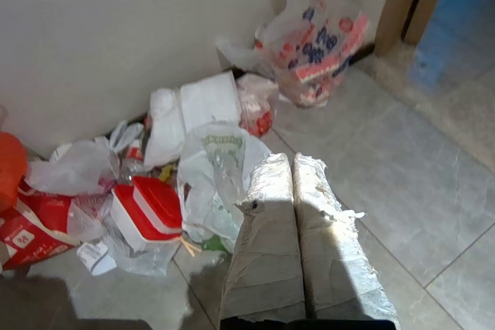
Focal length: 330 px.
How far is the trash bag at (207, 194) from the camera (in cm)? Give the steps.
Physical span: about 25.9 cm
Edge pixels: (191, 238), (235, 125)
Apparent span = sqrt((235 - 191)^2 + (238 - 125)^2) = 121 px
Distance = focal length * physical span / apparent span = 330 * 25.9 / 121 = 70.6 cm
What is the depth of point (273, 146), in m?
0.922
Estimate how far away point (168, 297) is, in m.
0.722
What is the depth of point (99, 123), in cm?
86.1
